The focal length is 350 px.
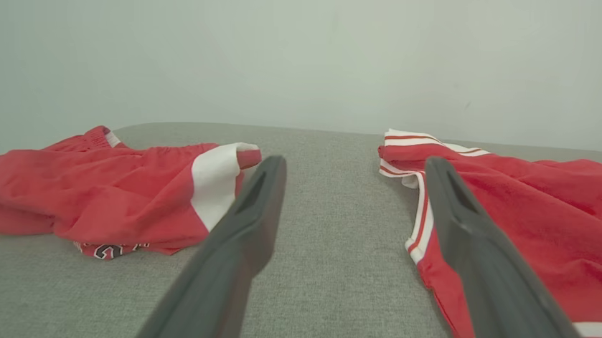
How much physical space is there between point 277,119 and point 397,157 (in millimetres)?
384

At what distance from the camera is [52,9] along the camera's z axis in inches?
24.88

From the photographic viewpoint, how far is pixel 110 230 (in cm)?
25.8

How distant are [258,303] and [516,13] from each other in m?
0.622

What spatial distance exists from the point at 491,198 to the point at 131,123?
0.664m

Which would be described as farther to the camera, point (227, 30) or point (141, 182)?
point (227, 30)

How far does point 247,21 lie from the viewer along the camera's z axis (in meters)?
0.603

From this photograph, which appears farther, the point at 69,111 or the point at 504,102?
the point at 69,111

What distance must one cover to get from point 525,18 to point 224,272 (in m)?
0.688

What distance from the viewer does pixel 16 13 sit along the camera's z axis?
0.641m

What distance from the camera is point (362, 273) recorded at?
256mm

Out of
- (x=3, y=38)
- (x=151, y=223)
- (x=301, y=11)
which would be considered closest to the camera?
(x=151, y=223)

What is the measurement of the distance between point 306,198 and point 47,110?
650 millimetres

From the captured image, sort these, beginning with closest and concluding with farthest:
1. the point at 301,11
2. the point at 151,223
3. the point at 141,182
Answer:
the point at 151,223 < the point at 141,182 < the point at 301,11

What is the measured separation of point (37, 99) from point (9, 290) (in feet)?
1.934

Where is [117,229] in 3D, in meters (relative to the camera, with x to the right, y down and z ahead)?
(-0.127, 0.042, 0.256)

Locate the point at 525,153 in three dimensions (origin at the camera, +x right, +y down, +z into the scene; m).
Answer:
(0.310, -0.021, 0.442)

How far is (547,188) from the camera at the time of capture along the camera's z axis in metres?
0.306

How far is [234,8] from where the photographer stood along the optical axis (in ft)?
1.956

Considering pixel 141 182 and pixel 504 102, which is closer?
pixel 141 182

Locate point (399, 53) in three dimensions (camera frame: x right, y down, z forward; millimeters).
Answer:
(176, -209, 597)

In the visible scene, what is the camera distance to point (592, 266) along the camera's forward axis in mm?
232

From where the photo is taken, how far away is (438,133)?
655mm
